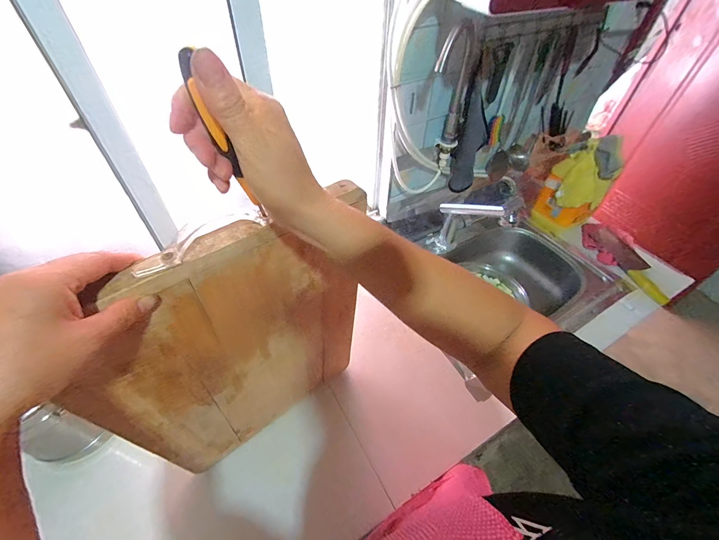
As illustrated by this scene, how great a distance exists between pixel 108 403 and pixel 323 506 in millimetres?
445

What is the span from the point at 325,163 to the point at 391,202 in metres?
0.245

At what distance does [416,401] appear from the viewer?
0.743 meters

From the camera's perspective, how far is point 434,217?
1.075 meters

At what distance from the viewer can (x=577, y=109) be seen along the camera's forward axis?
3.548ft

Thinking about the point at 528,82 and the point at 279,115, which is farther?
the point at 528,82

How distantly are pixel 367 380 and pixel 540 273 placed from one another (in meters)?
0.716

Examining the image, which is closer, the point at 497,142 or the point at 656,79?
the point at 497,142

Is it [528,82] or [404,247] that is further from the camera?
[528,82]

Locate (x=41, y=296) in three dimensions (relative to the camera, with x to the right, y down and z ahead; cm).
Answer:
(-19.3, 1.6, 19.7)

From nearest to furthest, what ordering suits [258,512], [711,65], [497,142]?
[258,512], [497,142], [711,65]

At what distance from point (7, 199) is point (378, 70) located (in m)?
0.741

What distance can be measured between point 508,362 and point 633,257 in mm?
1063

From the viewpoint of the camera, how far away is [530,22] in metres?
0.764

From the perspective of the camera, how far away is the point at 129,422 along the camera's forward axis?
0.345 m

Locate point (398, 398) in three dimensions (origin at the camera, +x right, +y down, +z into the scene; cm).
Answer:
(9.1, 29.8, 74.8)

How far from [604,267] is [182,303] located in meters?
1.152

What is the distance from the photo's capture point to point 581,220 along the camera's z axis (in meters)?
1.108

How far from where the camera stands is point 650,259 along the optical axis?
1033mm

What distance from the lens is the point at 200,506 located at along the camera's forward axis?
21.83 inches

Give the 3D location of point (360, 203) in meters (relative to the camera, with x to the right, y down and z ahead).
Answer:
(0.001, -0.075, 0.363)

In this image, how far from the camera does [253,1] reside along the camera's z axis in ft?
1.704

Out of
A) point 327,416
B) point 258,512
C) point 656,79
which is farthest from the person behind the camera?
point 656,79
